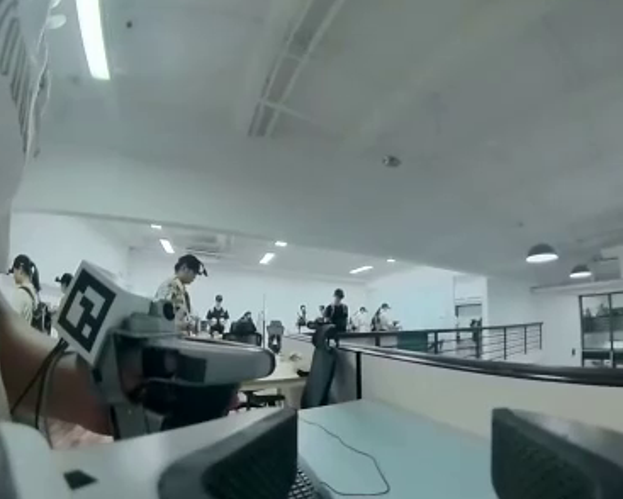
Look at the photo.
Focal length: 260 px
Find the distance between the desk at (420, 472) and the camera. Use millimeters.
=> Around 494 millimeters.
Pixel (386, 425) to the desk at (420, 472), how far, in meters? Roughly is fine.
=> I get 0.37 meters.
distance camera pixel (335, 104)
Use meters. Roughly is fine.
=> It's roughly 2.91 meters from the lens.
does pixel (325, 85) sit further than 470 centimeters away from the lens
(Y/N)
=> N
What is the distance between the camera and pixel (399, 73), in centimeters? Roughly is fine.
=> Pixel (399, 73) sits about 235 centimeters away.
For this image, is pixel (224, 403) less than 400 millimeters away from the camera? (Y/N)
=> Y
